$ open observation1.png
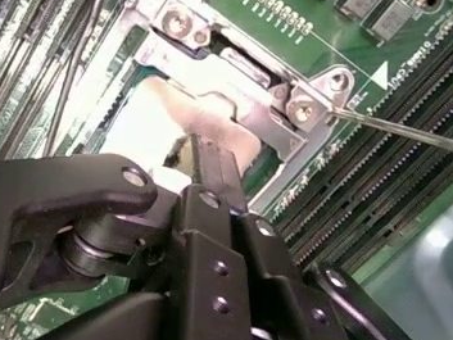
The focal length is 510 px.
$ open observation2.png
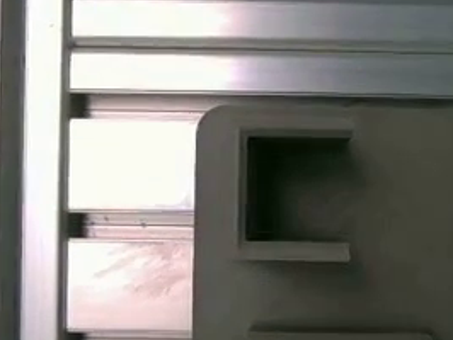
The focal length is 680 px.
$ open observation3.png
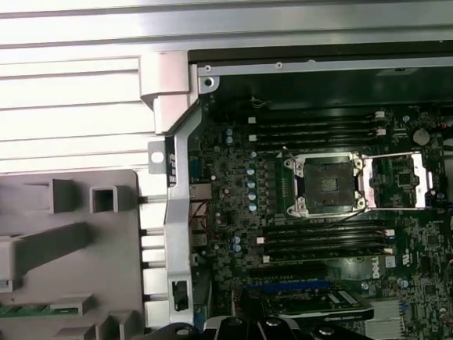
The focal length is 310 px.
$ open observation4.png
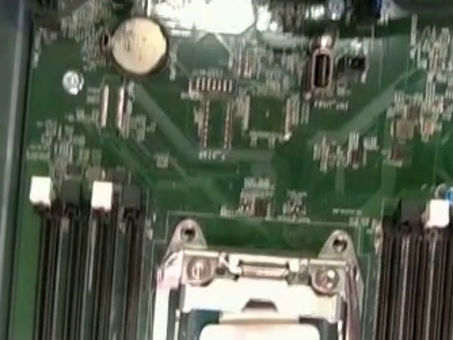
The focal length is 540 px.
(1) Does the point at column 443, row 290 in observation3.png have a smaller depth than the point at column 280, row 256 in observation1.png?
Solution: no
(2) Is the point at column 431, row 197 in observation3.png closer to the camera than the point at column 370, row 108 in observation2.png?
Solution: no
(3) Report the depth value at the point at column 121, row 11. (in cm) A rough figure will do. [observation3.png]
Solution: around 39 cm
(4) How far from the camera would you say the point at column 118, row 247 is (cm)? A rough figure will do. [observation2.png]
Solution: around 23 cm
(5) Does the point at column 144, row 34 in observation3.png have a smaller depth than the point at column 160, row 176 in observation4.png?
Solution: no
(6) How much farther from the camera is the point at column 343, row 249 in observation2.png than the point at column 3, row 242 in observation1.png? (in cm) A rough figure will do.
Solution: 10 cm
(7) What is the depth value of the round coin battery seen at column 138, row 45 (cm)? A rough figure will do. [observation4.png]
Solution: around 19 cm
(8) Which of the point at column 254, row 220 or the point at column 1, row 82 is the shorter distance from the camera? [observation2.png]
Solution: the point at column 254, row 220
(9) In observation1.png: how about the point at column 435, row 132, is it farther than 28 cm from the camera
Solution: no
